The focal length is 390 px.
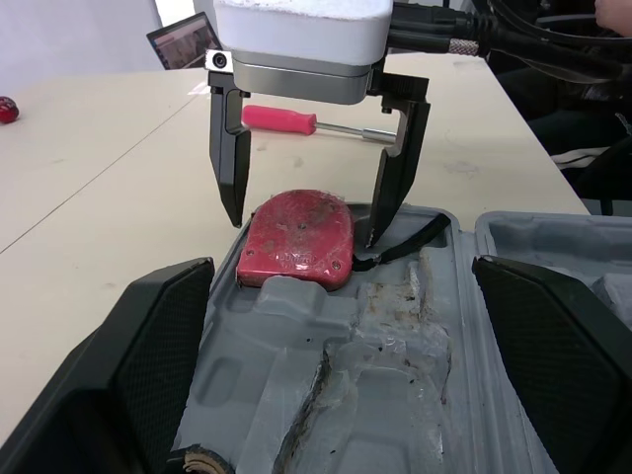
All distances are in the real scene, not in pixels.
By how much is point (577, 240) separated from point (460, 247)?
6.3cm

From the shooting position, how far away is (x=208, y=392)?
163 mm

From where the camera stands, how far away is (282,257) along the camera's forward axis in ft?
0.649

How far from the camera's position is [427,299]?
176 mm

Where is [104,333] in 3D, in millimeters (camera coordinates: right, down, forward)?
(-33, 15, 61)

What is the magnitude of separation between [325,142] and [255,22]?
0.957 feet

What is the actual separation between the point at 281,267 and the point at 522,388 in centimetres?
13.0

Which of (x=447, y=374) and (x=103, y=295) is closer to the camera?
(x=447, y=374)

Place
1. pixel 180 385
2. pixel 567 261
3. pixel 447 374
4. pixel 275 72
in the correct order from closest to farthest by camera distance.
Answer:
pixel 180 385 → pixel 275 72 → pixel 447 374 → pixel 567 261

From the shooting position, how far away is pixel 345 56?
96 millimetres

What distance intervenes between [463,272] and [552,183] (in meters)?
0.160

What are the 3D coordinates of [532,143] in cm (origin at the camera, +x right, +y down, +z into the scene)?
(20.0, -8.4, 33.9)

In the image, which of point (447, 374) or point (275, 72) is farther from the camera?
point (447, 374)

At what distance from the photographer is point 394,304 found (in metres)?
0.190

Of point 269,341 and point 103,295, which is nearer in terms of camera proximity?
point 269,341

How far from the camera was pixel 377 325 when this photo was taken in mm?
180

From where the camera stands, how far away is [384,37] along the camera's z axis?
94 millimetres

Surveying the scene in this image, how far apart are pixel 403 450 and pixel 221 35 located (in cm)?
14.7

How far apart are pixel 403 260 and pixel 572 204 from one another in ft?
0.449

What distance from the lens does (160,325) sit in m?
0.067

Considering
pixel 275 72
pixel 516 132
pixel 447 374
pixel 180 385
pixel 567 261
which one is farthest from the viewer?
pixel 516 132

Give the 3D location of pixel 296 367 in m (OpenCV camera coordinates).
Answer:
(-0.005, 0.052, 0.155)

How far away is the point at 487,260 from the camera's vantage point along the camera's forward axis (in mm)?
96
